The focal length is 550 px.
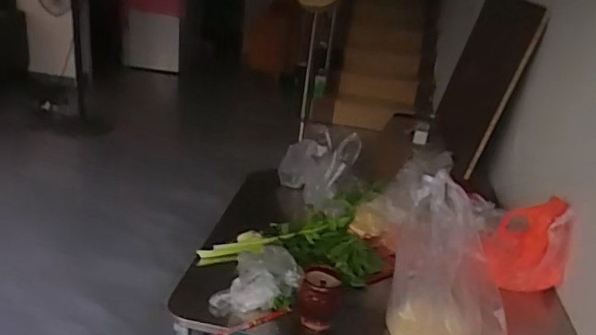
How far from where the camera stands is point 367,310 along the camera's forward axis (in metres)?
1.26

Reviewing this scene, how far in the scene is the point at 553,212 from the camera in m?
1.24

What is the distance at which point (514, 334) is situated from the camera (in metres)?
1.34

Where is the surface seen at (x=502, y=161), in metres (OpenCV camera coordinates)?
(0.688, -0.018, 1.903)

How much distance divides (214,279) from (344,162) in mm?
487

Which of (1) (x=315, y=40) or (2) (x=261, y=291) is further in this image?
(1) (x=315, y=40)

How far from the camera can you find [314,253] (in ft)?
4.30

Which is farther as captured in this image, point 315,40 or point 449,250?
point 315,40

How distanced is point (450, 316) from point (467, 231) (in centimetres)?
17.4

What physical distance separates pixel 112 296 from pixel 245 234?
0.86m

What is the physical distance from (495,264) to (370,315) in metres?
0.34

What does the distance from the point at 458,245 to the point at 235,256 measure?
542 millimetres

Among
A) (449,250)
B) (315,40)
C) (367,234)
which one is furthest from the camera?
(315,40)

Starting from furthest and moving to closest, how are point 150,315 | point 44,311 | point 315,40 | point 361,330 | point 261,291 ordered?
1. point 315,40
2. point 44,311
3. point 150,315
4. point 361,330
5. point 261,291

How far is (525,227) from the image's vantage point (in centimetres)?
129.2

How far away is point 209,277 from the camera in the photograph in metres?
1.26

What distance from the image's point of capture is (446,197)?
947 mm

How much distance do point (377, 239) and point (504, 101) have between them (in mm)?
660

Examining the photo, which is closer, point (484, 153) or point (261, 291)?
point (261, 291)

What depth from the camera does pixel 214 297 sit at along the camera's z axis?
1.14 m

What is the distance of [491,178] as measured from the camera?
1882 mm

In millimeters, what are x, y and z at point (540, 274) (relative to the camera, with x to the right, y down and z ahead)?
(555, 247, 1286)

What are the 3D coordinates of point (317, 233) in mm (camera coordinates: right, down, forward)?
(49, 168, 1385)
